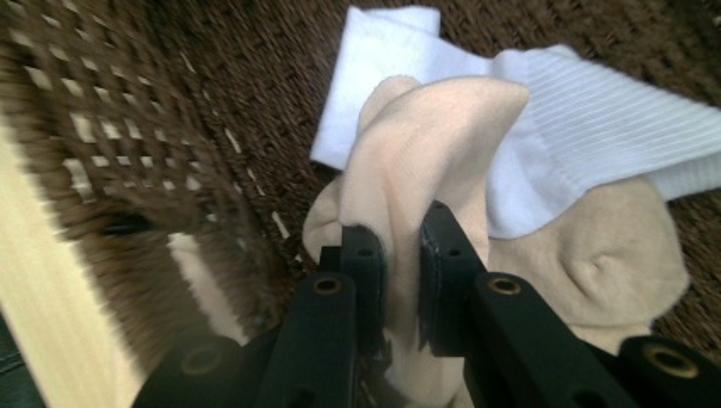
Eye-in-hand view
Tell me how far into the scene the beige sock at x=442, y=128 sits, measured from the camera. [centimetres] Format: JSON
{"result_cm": 9.9}

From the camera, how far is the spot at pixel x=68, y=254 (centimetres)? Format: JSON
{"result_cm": 21.4}

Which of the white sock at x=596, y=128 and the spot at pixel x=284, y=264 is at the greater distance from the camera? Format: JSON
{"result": "spot at pixel x=284, y=264"}

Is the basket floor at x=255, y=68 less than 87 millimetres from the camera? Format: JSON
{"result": false}

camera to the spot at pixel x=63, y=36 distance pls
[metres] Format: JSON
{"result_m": 0.121}

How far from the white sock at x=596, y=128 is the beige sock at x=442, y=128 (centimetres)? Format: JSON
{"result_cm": 10.0}

